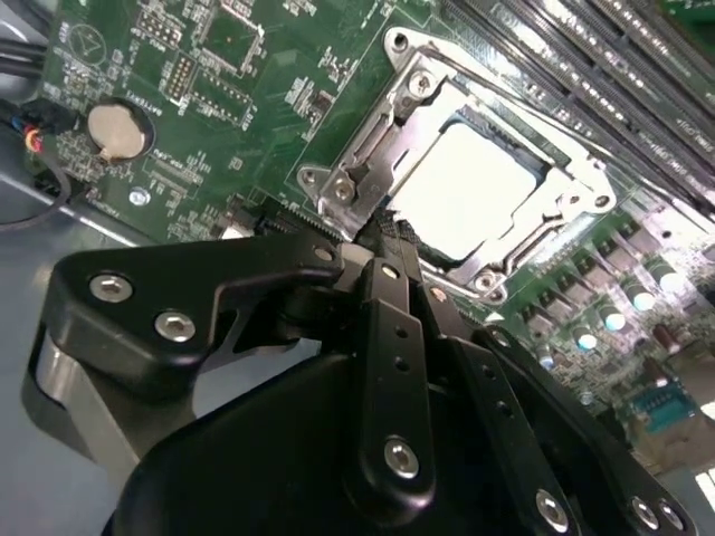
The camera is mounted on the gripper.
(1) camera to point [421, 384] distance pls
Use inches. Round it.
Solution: 3 inches
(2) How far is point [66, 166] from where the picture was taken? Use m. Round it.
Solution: 0.17 meters
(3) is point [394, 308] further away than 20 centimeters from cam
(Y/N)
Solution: N
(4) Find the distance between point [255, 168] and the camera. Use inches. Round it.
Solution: 7 inches
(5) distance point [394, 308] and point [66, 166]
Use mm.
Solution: 149 millimeters
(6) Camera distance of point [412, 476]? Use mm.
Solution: 61 millimeters
